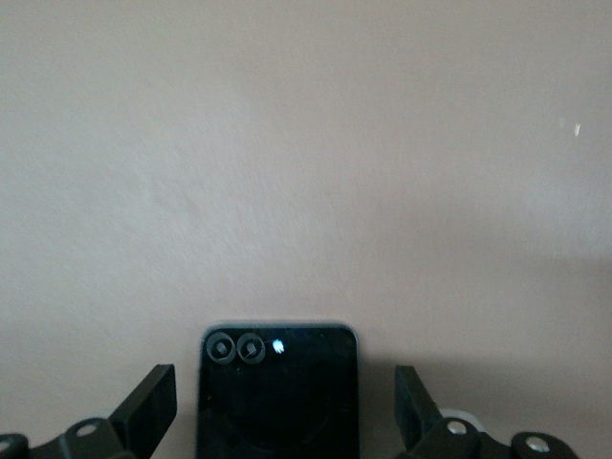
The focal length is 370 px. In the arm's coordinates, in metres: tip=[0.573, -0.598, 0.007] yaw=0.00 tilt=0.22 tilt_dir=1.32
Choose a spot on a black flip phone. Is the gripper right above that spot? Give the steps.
Black flip phone: pixel (278, 392)
Going straight down, the gripper lands at: (285, 370)
Error right in the image ≈ -0.003 m
Error up in the image ≈ -0.010 m
Image right, in the arm's axes = (cos(yaw), sin(yaw)) = (cos(0.00), sin(0.00)) = (1.000, 0.000)
Image up, in the arm's axes = (-sin(yaw), cos(yaw)) = (0.000, 1.000)
Move = error right × image right + error up × image up = -0.003 × (1.000, 0.000) + (-0.010) × (0.000, 1.000) = (-0.003, -0.010) m
Goal = tip + move = (0.573, -0.598) + (-0.003, -0.010) = (0.570, -0.608) m
Length of the move = √((-0.003)² + (-0.010)²) = 0.010 m
Lined up (within 0.02 m)? 0.010 < 0.02, so yes
